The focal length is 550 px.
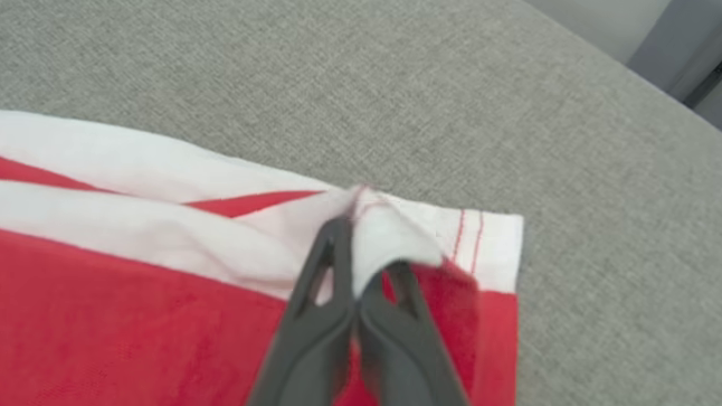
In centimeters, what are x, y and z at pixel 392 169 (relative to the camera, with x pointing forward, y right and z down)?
(16.8, 0.9, -1.1)

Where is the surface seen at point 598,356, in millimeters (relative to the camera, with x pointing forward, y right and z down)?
(149, 64, 41)

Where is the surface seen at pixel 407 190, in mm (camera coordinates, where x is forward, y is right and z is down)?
(165, 14, -4)

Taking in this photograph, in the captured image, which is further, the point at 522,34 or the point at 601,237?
the point at 522,34

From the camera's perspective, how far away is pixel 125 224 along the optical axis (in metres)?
0.132

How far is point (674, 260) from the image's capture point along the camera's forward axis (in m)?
0.168

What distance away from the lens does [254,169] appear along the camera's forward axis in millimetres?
154

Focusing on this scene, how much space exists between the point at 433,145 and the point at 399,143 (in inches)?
0.43

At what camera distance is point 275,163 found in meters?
0.162

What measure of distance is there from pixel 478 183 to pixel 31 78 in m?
0.141

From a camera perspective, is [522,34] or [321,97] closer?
[321,97]

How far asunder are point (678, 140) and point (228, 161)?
0.157 metres

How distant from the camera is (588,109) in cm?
19.6

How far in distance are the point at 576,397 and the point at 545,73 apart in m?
0.115

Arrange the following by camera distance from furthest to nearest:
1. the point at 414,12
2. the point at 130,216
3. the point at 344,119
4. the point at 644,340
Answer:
1. the point at 414,12
2. the point at 344,119
3. the point at 644,340
4. the point at 130,216

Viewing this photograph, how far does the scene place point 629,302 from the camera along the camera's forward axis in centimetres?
15.8

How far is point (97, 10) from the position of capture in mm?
183

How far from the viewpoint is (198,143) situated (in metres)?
0.161

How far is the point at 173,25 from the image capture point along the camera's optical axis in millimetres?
184

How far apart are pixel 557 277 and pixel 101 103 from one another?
144mm

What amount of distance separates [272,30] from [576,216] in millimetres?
117

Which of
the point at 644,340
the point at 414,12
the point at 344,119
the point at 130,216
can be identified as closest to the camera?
the point at 130,216

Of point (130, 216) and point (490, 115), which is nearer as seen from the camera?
point (130, 216)
